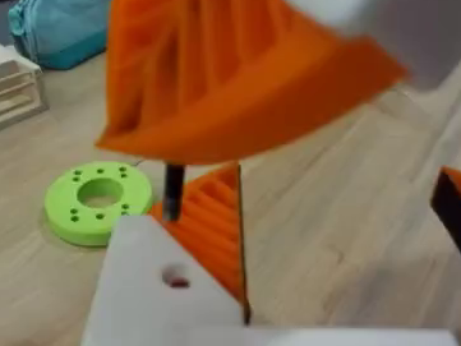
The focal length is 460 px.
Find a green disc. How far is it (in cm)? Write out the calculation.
Location: (101, 190)
Opposite edges: (55, 233), (135, 167)
Span in the image = √((135 − 55)² + (233 − 167)²) = 104 px
Physical span ≈ 8.9 cm
Distance = focal length × physical span ÷ span in the image = 460 × 8.9 ÷ 104 = 39.4 cm
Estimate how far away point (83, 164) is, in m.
0.449
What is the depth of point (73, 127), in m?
0.497
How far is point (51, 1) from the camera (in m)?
0.570
